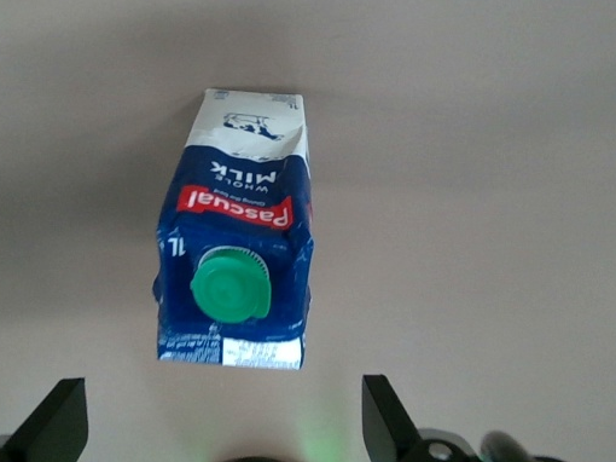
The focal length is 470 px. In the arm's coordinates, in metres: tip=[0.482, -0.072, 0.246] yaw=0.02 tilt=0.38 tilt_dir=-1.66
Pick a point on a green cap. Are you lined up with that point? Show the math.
Green cap: pixel (230, 284)
Where the gripper would land: (233, 304)
Error right in the image ≈ -0.001 m
Error up in the image ≈ 0.008 m
Image right, in the arm's axes = (cos(yaw), sin(yaw)) = (cos(0.02), sin(0.02)) = (1.000, 0.020)
Image up, in the arm's axes = (-sin(yaw), cos(yaw)) = (-0.020, 1.000)
Move = error right × image right + error up × image up = -0.001 × (1.000, 0.020) + 0.008 × (-0.020, 1.000) = (-0.001, 0.008) m
New position = tip + move = (0.482, -0.072) + (-0.001, 0.008) = (0.481, -0.064) m
Distance to move = √((-0.001)² + 0.008²) = 0.008 m
Lined up (within 0.02 m)? 0.008 < 0.02, so yes
